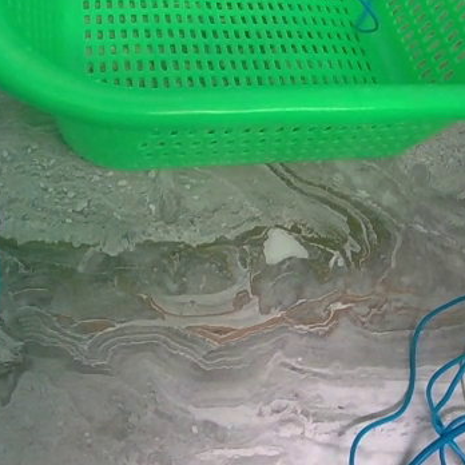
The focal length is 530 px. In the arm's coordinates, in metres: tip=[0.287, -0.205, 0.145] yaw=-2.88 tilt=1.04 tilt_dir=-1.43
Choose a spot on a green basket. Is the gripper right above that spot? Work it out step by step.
Green basket: at (163, 64)
Where the gripper would land: (147, 442)
Gap right in the image: about -0.005 m (as if seen from straight overhead; perspective puts the point's pixel right of the landing spot)
Gap up in the image: about 0.187 m
Image right, in the arm's axes = (cos(yaw), sin(yaw)) = (cos(-2.88), sin(-2.88)) = (-0.966, -0.259)
Image up, in the arm's axes = (-sin(yaw), cos(yaw)) = (0.259, -0.966)
Move = gap right * image right + gap up * image up = -0.005 * (-0.966, -0.259) + 0.187 * (0.259, -0.966) = (0.053, -0.179) m
New position = tip + move = (0.287, -0.205) + (0.053, -0.179) = (0.340, -0.384) m
Distance to move = sqrt(0.053^2 + (-0.179)^2) = 0.187 m
Lined up (within 0.02 m)? 0.187 >= 0.02, so no
